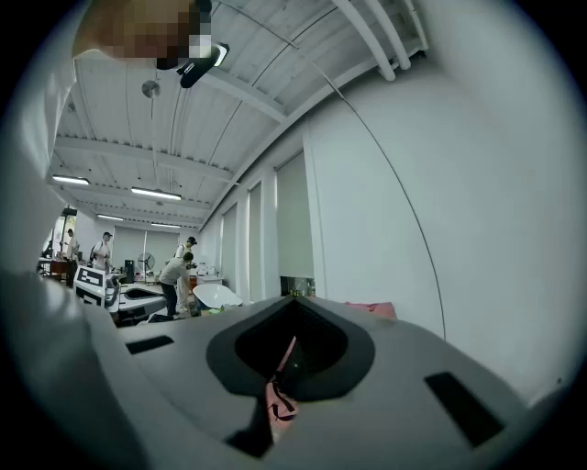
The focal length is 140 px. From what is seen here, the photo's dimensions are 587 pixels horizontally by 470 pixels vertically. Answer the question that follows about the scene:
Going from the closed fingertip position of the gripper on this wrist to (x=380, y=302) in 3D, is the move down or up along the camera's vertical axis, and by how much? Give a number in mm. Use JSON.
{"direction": "down", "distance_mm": 390}

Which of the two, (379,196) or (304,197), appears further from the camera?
(304,197)

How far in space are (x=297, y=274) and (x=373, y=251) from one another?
95.2 centimetres

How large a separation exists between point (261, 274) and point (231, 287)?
76.00 inches

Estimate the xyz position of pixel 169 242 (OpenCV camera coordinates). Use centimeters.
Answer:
(-541.1, 44.2, 470.9)

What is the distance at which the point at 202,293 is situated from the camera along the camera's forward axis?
225.6 centimetres

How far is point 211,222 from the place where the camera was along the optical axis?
468.9cm

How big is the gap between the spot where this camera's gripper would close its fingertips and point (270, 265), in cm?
174.2

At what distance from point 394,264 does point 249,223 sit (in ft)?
8.105

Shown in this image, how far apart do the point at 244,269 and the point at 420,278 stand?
100.85 inches

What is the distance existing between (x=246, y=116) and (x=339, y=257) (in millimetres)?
2063

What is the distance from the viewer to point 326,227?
1121mm

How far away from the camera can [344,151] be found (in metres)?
1.035

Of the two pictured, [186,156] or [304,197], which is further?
[186,156]

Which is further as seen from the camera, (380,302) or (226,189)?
(226,189)

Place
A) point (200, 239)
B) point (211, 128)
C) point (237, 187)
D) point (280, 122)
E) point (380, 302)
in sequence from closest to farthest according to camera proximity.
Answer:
point (380, 302) < point (280, 122) < point (211, 128) < point (237, 187) < point (200, 239)

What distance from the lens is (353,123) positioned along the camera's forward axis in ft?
3.179

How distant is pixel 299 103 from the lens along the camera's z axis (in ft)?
3.964

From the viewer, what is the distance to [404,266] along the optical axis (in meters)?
0.669

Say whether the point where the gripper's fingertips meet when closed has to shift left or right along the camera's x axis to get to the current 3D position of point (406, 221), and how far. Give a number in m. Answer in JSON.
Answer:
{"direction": "right", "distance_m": 0.656}

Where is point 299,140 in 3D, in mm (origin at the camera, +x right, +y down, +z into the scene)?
(47, -1170, 1585)

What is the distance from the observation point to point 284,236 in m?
1.799

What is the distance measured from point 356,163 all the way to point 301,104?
98.3 centimetres

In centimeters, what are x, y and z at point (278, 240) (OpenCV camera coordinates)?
(-24.0, 10.4, 189.8)

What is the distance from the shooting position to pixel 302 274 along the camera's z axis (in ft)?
4.936

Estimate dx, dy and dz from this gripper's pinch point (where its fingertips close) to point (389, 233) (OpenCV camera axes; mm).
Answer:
(581, -46, 652)

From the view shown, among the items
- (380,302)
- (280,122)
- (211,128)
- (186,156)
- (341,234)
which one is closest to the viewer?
(380,302)
